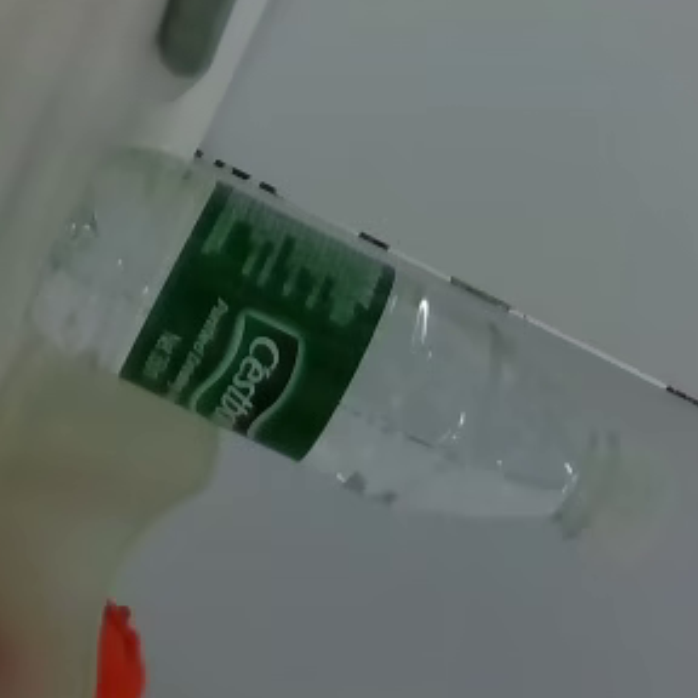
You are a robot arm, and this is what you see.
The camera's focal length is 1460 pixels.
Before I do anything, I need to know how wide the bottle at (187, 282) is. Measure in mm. 59 mm.
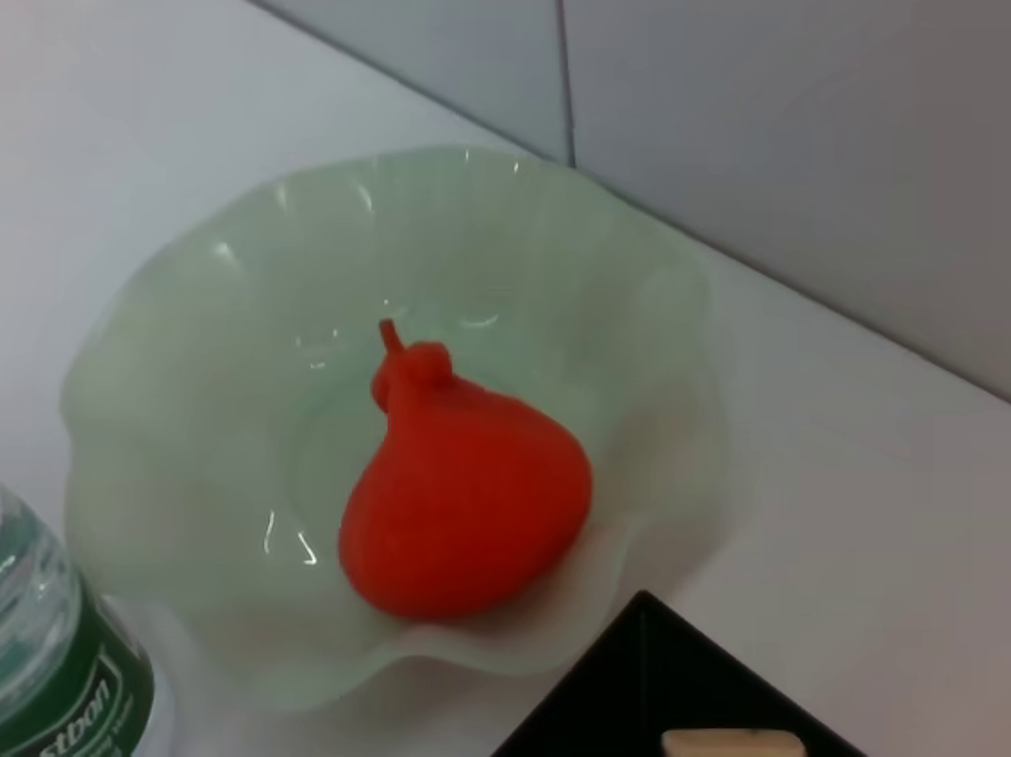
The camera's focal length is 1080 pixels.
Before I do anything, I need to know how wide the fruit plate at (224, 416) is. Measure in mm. 209 mm.
